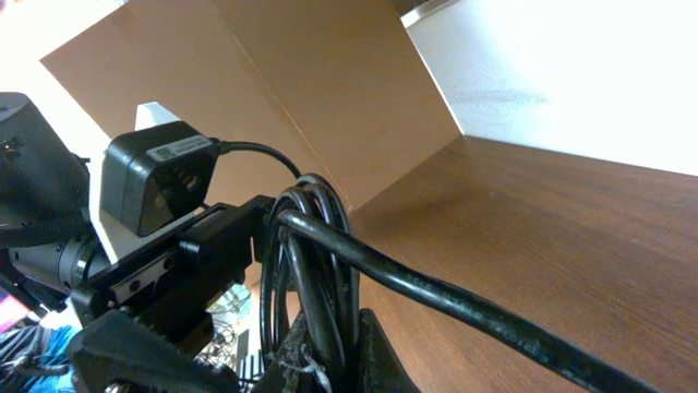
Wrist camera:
* **the spot at pixel (x=144, y=120) camera depth:** 186 mm
* **measured distance the spot at pixel (x=95, y=305) to the spot at pixel (x=546, y=72):** 736 mm
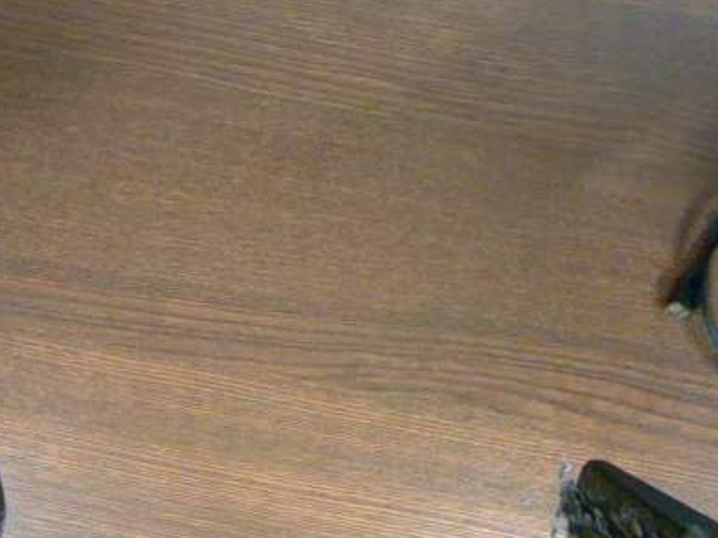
* **the spot at pixel (x=270, y=458) camera depth:** 331 mm
* **measured distance the spot at pixel (x=575, y=412) to the spot at pixel (x=491, y=83):** 210 mm
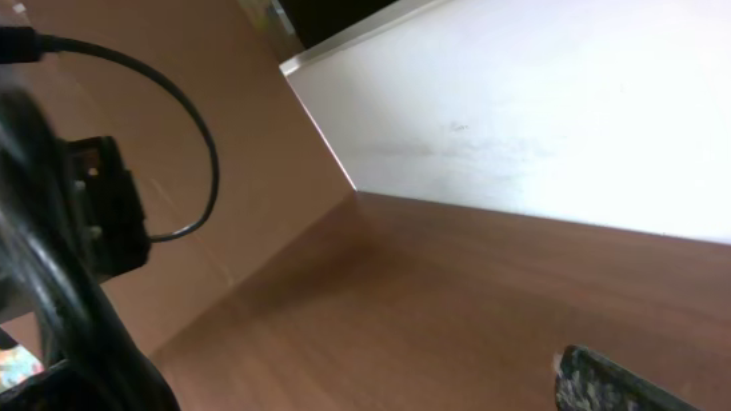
* **the spot at pixel (x=164, y=344) camera depth:** 995 mm
* **measured distance the spot at pixel (x=156, y=111) to the spot at pixel (x=300, y=148):** 353 mm
